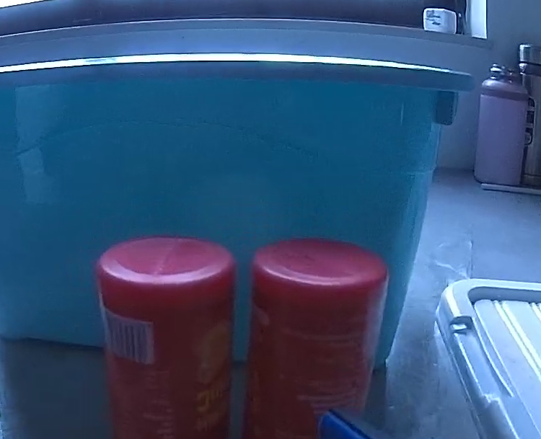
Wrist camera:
What's the camera depth reading for the teal plastic bin near (185, 192)?
approximately 26.6 centimetres
Who is nearer to the camera, the point at (518, 94) or the point at (166, 286)?
the point at (166, 286)
What is the distance between the camera and the point at (4, 390)?
approximately 26.5 centimetres
